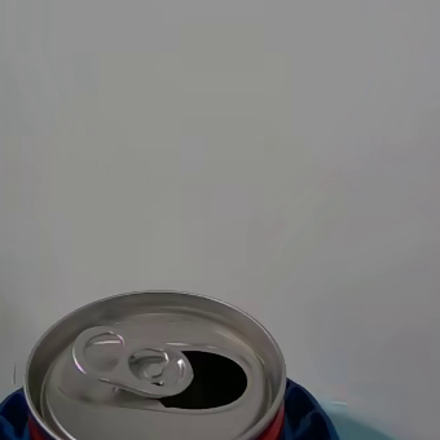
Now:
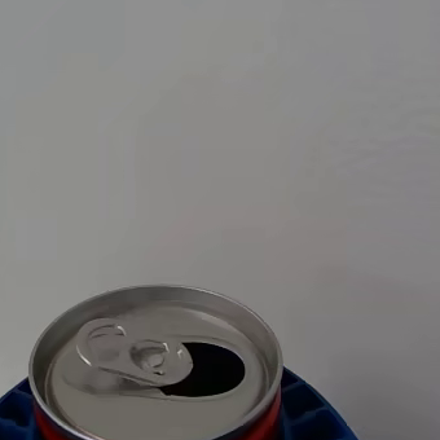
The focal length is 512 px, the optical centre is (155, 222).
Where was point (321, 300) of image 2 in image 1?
[367, 288]
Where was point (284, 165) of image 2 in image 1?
[348, 210]
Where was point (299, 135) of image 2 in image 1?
[357, 194]
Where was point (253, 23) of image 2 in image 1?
[334, 138]
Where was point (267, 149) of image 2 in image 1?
[339, 202]
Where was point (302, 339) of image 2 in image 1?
[355, 316]
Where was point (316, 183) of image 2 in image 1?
[365, 220]
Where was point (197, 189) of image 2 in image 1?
[295, 226]
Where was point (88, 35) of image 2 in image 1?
[234, 137]
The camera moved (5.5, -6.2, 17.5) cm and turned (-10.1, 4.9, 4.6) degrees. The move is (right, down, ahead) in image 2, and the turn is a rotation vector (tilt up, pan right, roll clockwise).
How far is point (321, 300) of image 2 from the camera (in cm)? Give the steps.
Match in image 1: (367, 288)
Lens distortion: small
With the camera's turn undone = (367, 288) rotated by (10.1, -4.9, -4.6) degrees = (317, 182)
Disparity in y = 182 - 300 = -118 px
Pixels from centre = 182 - 222 = -40 px
Depth = (focal length * move down - pixels from centre * move ahead) / disparity = (512 * (-6.2) - (-40) * 17.5) / (-118) = (-3174.4 - (-700)) / (-118) = -2474.4 / (-118) = 21.0 cm
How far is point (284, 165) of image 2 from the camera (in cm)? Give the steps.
Match in image 1: (348, 210)
Lens distortion: small
With the camera's turn undone = (348, 210) rotated by (10.1, -4.9, -4.6) degrees = (298, 106)
Disparity in y = 106 - 165 = -59 px
Pixels from centre = 106 - 222 = -116 px
Depth = (focal length * move down - pixels from centre * move ahead) / disparity = (512 * (-6.2) - (-116) * 17.5) / (-59) = (-3174.4 - (-2030)) / (-59) = -1144.4 / (-59) = 19.4 cm
